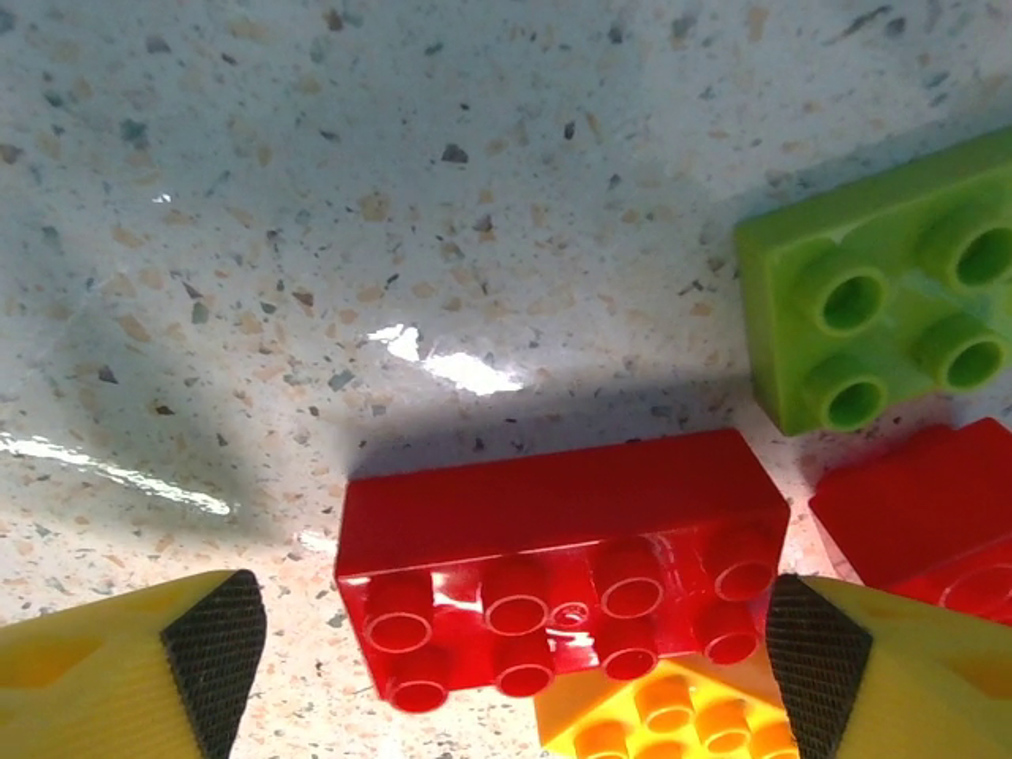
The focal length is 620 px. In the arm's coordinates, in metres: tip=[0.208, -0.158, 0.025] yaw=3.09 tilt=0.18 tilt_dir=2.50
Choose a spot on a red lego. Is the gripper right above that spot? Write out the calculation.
Red lego: pixel (514, 573)
Going straight down, the gripper lands at: (514, 604)
Offset right in the image: about -0.001 m
Offset up in the image: about 0.012 m
Image right, in the arm's axes = (cos(yaw), sin(yaw)) = (cos(3.09), sin(3.09)) = (-0.999, 0.052)
Image up, in the arm's axes = (-sin(yaw), cos(yaw)) = (-0.052, -0.999)
Move = offset right * image right + offset up * image up = -0.001 * (-0.999, 0.052) + 0.012 * (-0.052, -0.999) = (0.000, -0.012) m
New position = tip + move = (0.208, -0.158) + (0.000, -0.012) = (0.208, -0.170) m
Distance to move = sqrt(0.000^2 + (-0.012)^2) = 0.012 m
Lined up (within 0.02 m)? 0.012 < 0.02, so yes
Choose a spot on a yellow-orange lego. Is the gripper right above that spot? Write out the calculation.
Yellow-orange lego: pixel (693, 710)
Going straight down, the gripper lands at: (514, 604)
Offset right in the image: about 0.029 m
Offset up in the image: about -0.025 m
Image right, in the arm's axes = (cos(yaw), sin(yaw)) = (cos(3.09), sin(3.09)) = (-0.999, 0.052)
Image up, in the arm's axes = (-sin(yaw), cos(yaw)) = (-0.052, -0.999)
Move = offset right * image right + offset up * image up = 0.029 * (-0.999, 0.052) + (-0.025) * (-0.052, -0.999) = (-0.028, 0.026) m
New position = tip + move = (0.208, -0.158) + (-0.028, 0.026) = (0.180, -0.132) m
Distance to move = sqrt((-0.028)^2 + 0.026^2) = 0.038 m
Lined up (within 0.02 m)? 0.038 >= 0.02, so no
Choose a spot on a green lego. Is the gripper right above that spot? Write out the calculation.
Green lego: pixel (876, 285)
Going straight down, the gripper lands at: (514, 604)
Offset right in the image: about 0.045 m
Offset up in the image: about 0.048 m
Image right, in the arm's axes = (cos(yaw), sin(yaw)) = (cos(3.09), sin(3.09)) = (-0.999, 0.052)
Image up, in the arm's axes = (-sin(yaw), cos(yaw)) = (-0.052, -0.999)
Move = offset right * image right + offset up * image up = 0.045 * (-0.999, 0.052) + 0.048 * (-0.052, -0.999) = (-0.047, -0.046) m
New position = tip + move = (0.208, -0.158) + (-0.047, -0.046) = (0.161, -0.204) m
Distance to move = sqrt((-0.047)^2 + (-0.046)^2) = 0.066 m
Lined up (within 0.02 m)? 0.066 >= 0.02, so no
